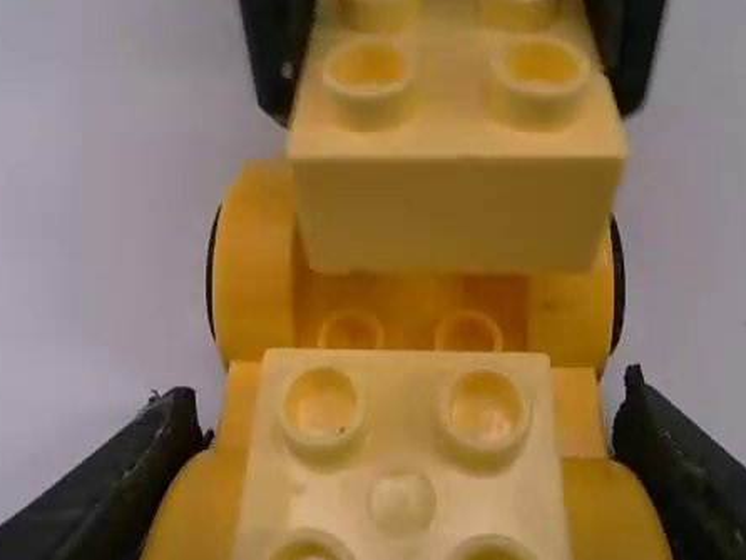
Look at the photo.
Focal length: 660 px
> Distance of the hollow orange-yellow plastic block at (455,142) from the lens in metres?
0.064 meters
> Determine, in the wrist camera frame, whether the TCP must shift up or down to point straight at the hollow orange-yellow plastic block at (455,142).
Up
> How far laterally do the gripper fingers have to travel to be aligned with the hollow orange-yellow plastic block at (455,142) in metres?
0.006 meters to the right
